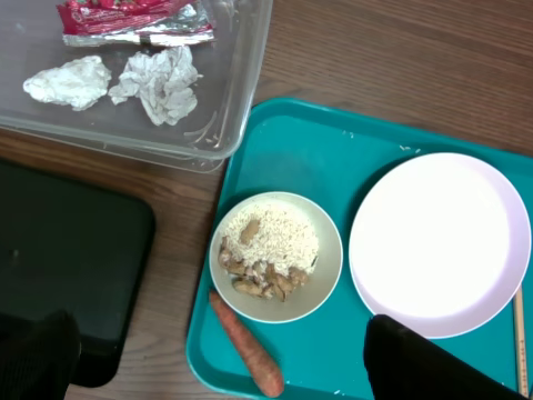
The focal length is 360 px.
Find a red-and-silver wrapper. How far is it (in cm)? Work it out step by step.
Pixel: (159, 22)
Edges: (62, 23), (210, 23)
Size in the image = 210 - 62 = 148 px
Actual size ≈ 12.4 cm
Depth = focal length · actual size / size in the image = 360 · 12.4 / 148 = 30.2 cm
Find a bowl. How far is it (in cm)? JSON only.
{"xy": [270, 311], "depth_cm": 33.9}
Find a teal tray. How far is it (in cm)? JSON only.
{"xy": [317, 151], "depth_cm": 36.1}
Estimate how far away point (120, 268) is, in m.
0.362
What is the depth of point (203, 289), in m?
0.361
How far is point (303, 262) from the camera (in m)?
0.350
